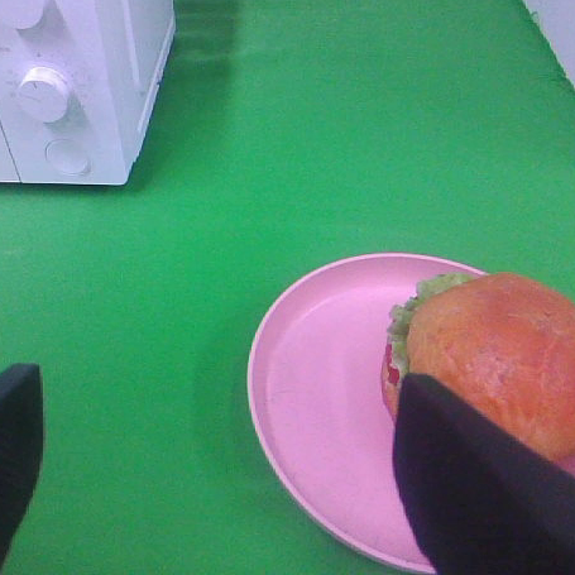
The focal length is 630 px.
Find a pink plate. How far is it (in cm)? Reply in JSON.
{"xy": [321, 422], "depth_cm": 38.5}
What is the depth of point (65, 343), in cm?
44.0
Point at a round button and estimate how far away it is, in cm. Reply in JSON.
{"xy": [66, 154], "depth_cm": 51.8}
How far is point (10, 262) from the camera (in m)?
0.497
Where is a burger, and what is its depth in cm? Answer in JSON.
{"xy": [504, 340], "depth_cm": 31.1}
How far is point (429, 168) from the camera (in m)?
0.554
